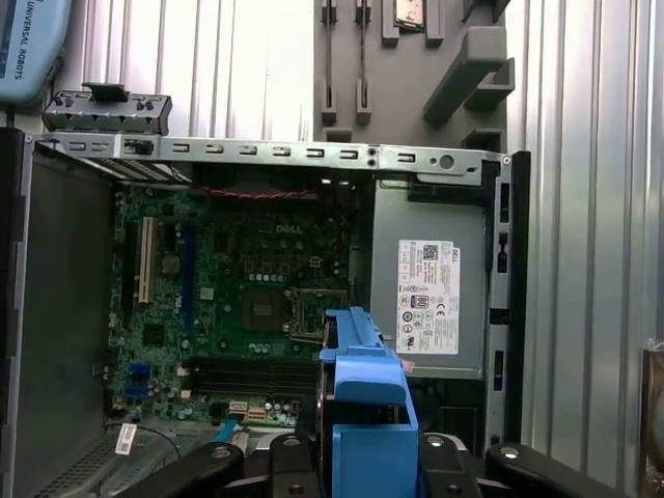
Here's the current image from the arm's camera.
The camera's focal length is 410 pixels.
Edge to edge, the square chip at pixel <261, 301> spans 4.0 centimeters.
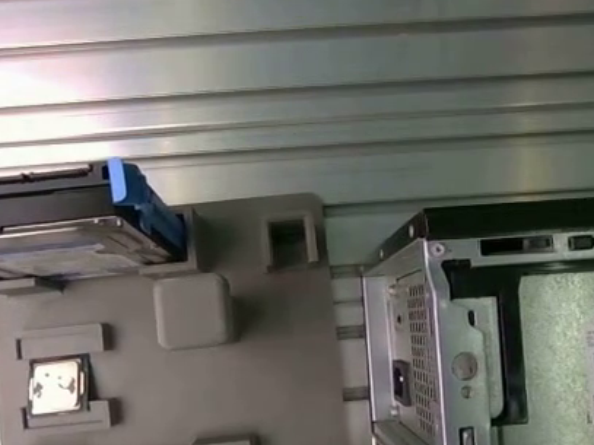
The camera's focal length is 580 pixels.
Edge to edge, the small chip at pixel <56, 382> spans 3.5 centimeters.
